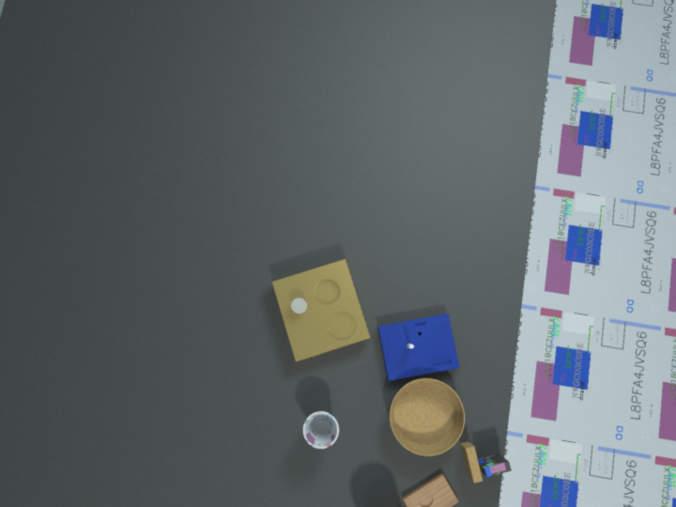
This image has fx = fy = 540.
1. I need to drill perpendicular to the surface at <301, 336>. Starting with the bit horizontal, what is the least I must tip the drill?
about 90 degrees
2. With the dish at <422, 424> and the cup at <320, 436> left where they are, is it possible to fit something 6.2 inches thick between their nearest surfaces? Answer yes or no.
no
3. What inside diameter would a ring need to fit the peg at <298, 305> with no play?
about 1.0 inches
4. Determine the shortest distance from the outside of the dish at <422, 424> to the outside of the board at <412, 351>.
about 0.3 inches
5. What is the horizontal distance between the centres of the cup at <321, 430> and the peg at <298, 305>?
about 8.2 inches
